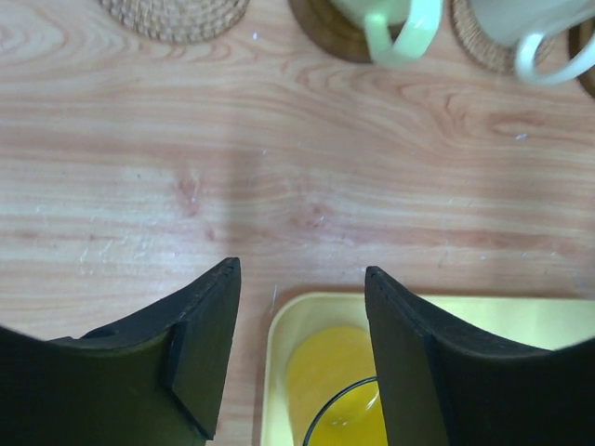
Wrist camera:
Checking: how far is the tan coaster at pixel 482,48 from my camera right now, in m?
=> Roughly 0.272 meters
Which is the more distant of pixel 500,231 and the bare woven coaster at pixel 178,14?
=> Pixel 500,231
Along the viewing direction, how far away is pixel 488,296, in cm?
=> Roughly 30.1 centimeters
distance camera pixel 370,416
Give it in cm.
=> Roughly 27.4 centimeters
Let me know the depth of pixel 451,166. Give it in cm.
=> Roughly 28.3 centimeters
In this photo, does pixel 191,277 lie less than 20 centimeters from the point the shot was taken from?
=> No
